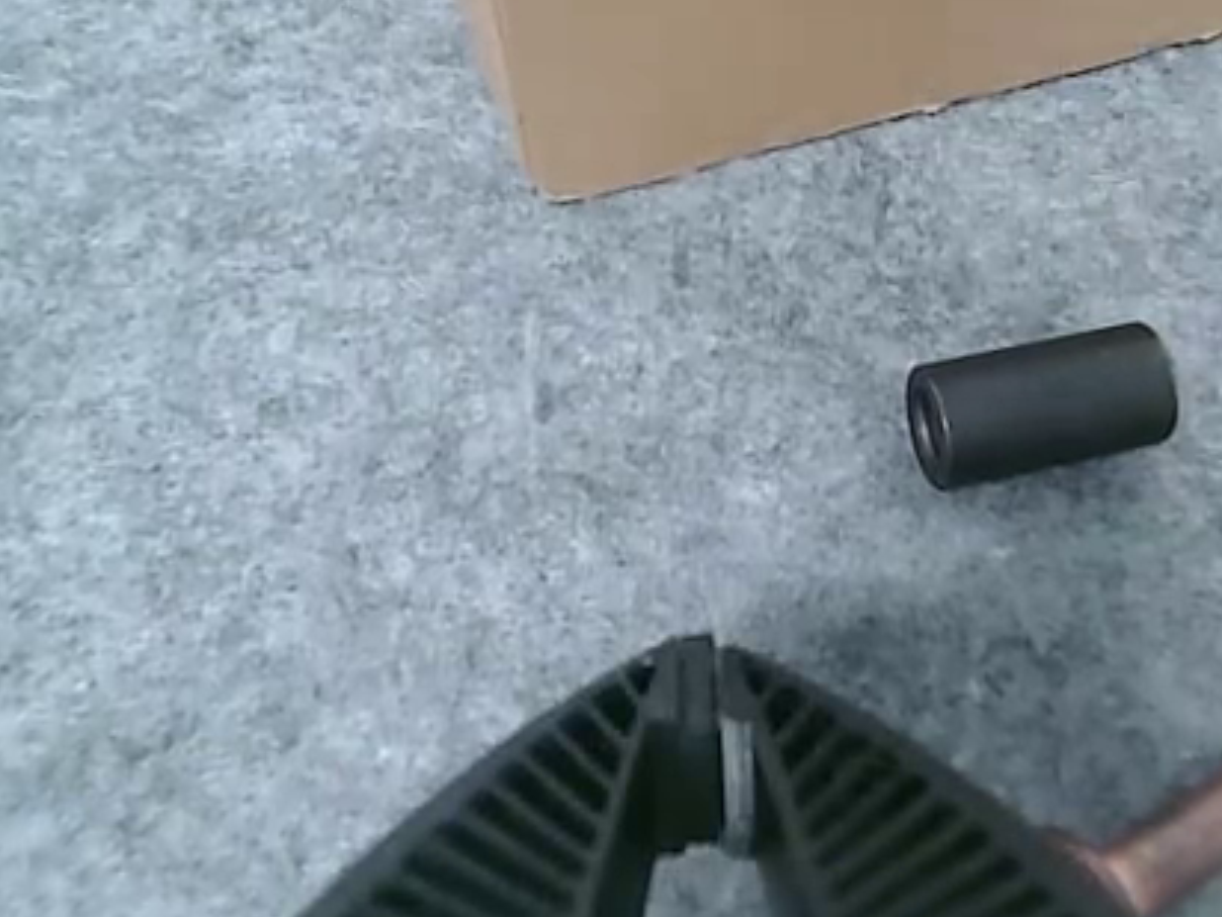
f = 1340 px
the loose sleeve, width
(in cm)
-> 1.8 cm.
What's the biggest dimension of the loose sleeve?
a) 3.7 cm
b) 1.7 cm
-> a
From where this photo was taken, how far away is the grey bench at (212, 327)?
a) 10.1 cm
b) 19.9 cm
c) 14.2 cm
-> b
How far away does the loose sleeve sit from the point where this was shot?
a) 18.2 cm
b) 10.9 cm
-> a
